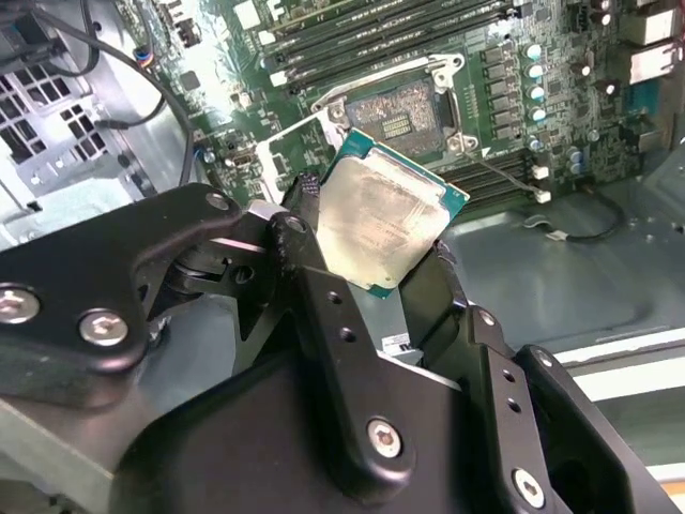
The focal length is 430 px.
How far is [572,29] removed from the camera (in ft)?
0.835

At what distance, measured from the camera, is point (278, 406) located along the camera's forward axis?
0.066m

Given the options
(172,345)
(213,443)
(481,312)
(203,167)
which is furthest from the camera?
(172,345)

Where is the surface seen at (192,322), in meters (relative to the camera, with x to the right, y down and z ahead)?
(-0.123, 0.056, 0.352)

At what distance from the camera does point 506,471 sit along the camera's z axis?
0.067 metres

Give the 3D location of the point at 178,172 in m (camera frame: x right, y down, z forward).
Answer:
(-0.127, -0.064, 0.331)

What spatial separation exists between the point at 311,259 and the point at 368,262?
0.173ft

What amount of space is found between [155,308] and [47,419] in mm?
40

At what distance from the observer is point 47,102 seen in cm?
26.7

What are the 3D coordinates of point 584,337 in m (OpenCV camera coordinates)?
(0.125, 0.042, 0.216)

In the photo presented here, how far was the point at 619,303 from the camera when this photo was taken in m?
0.230

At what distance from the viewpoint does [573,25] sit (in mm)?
251

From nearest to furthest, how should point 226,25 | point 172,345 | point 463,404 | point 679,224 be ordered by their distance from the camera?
point 463,404, point 679,224, point 226,25, point 172,345

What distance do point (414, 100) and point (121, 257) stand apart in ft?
0.802

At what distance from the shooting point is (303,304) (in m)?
0.083

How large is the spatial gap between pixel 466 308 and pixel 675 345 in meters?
0.149

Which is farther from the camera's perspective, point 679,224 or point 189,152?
point 189,152

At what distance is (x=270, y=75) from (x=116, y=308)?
9.05 inches

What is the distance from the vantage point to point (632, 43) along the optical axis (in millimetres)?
244

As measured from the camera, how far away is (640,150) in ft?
0.895

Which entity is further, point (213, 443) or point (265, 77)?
point (265, 77)

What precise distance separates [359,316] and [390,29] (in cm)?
22.8
